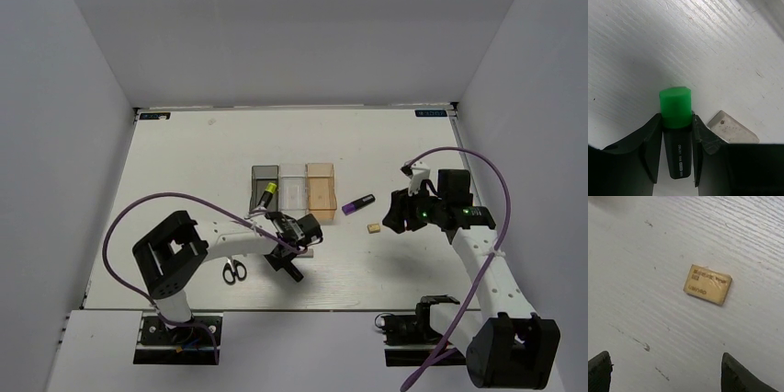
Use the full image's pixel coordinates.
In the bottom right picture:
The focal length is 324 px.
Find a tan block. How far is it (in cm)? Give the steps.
Position in the image: (707, 283)
Edge pixels: (686, 277), (727, 291)
Size in pixels = √((727 - 686)² + (291 - 277)²) = 43 px
True size ≈ 3.3 cm
Depth = focal length · true size / size in pixels = 324 · 3.3 / 43 = 24.9 cm
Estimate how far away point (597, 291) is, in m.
0.284
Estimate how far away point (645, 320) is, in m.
0.275
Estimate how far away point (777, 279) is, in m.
0.246
